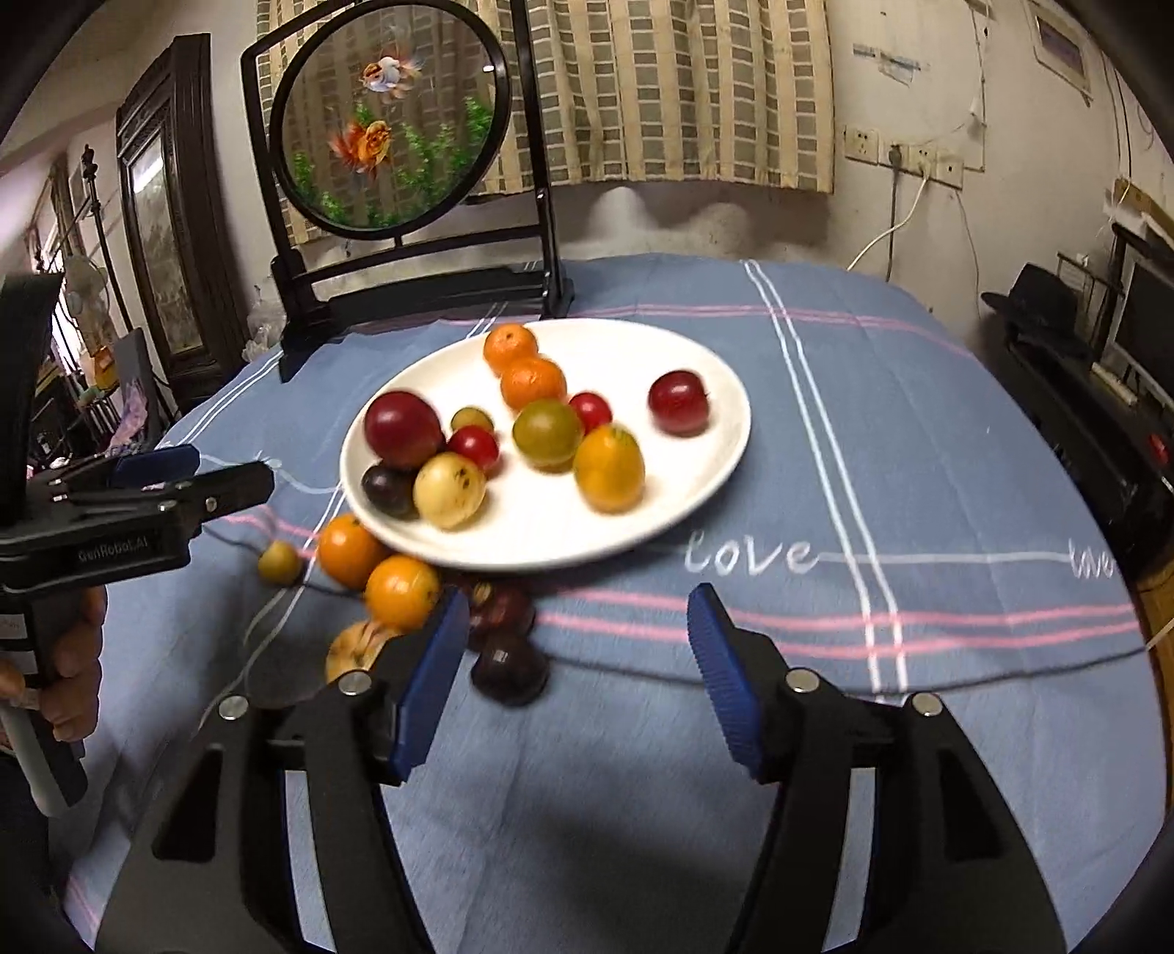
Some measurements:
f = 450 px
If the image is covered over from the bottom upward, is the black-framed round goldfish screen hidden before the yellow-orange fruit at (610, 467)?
no

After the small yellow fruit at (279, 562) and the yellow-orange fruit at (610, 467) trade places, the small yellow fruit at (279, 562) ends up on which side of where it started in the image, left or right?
right

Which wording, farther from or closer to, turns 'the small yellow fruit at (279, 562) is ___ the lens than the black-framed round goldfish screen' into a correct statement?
closer to

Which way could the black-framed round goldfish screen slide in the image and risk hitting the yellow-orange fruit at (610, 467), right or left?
right

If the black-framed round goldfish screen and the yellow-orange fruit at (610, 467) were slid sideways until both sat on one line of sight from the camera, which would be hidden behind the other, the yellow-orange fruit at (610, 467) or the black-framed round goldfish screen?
the black-framed round goldfish screen

